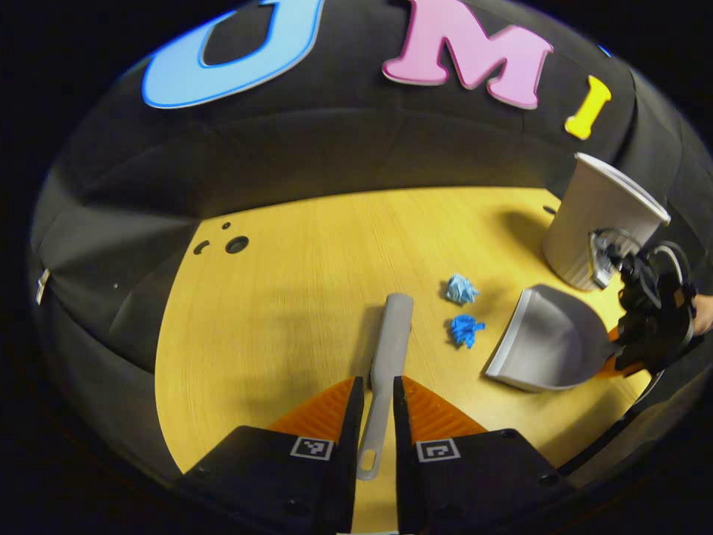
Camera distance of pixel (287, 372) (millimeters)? 273
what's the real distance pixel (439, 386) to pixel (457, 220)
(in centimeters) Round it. 39
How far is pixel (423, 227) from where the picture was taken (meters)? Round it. 0.46
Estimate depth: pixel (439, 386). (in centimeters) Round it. 26
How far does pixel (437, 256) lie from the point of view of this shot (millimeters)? 408
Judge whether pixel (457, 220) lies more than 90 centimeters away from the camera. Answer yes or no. No
